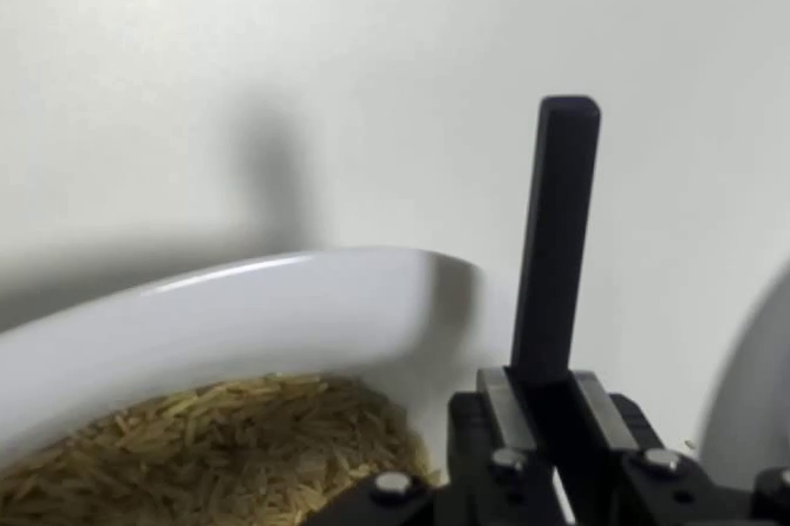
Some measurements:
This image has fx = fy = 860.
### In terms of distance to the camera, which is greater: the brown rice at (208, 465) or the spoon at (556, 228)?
brown rice

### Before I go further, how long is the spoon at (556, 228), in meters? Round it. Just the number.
0.05

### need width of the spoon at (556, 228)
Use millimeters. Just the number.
11

